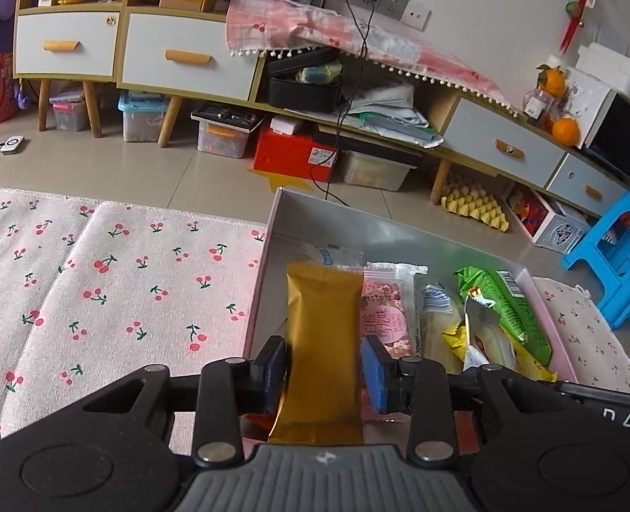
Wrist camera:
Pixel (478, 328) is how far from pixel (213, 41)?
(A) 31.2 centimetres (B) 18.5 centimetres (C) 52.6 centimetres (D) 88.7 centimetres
(D) 88.7 centimetres
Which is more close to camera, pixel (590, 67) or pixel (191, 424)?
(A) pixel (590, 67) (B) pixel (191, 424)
(B) pixel (191, 424)
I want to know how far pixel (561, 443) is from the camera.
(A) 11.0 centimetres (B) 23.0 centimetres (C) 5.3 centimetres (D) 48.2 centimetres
(C) 5.3 centimetres
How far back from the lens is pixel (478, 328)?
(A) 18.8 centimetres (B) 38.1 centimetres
(A) 18.8 centimetres
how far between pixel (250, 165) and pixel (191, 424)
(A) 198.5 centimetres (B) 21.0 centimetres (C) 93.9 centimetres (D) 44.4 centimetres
(C) 93.9 centimetres
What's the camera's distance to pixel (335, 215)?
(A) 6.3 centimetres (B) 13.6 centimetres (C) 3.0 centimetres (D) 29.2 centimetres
(D) 29.2 centimetres
